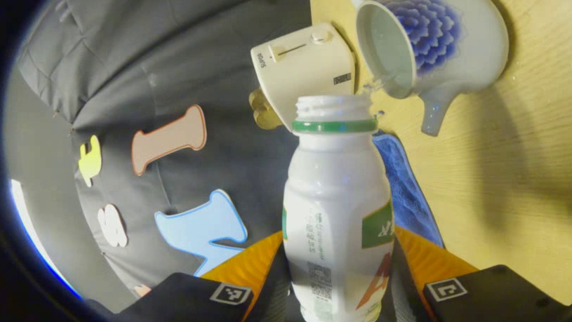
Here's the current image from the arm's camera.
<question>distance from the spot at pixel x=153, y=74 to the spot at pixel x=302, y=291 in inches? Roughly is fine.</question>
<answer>34</answer>
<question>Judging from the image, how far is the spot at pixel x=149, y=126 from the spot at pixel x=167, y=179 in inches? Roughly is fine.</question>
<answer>9</answer>
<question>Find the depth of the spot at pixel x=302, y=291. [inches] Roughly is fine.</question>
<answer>4</answer>
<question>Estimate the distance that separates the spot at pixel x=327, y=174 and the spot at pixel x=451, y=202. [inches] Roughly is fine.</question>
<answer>10</answer>
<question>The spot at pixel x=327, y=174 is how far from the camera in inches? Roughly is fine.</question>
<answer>3</answer>
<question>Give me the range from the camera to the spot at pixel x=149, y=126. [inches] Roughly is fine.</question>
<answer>27</answer>
